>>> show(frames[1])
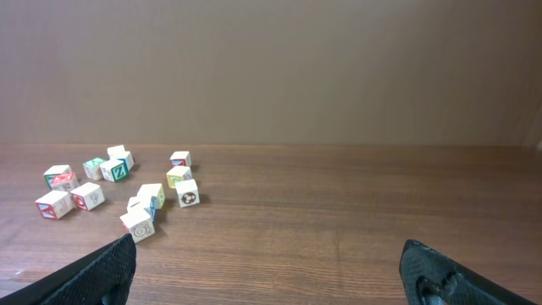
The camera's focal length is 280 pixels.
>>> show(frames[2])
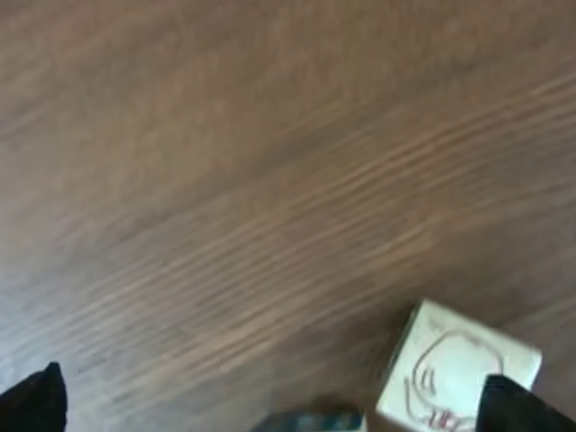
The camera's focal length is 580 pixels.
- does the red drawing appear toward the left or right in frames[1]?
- left
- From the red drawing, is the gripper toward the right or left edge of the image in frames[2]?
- left
